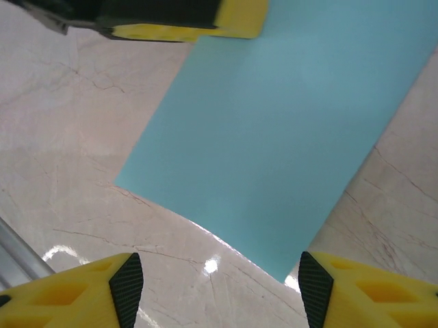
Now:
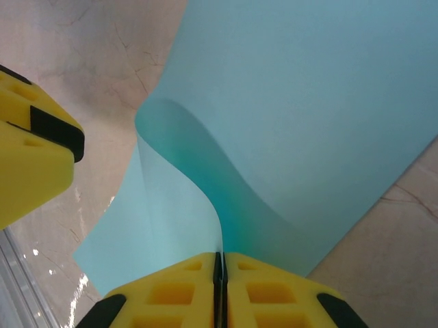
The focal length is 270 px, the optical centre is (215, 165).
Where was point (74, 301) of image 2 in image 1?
hidden
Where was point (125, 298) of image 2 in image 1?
on the gripper
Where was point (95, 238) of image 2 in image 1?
[154, 181]
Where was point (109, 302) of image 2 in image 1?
on the gripper
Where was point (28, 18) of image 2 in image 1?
out of view
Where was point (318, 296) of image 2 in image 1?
on the gripper
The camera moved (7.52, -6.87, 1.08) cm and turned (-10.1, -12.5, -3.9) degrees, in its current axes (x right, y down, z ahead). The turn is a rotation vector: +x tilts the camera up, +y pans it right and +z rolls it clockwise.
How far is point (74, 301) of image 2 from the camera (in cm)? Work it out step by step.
In image 1: hidden, so can't triangulate
Depth by eye ≈ 19.8 cm
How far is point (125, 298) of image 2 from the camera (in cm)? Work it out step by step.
In image 1: it moves with the camera, so can't triangulate
Depth by eye ≈ 6.1 cm
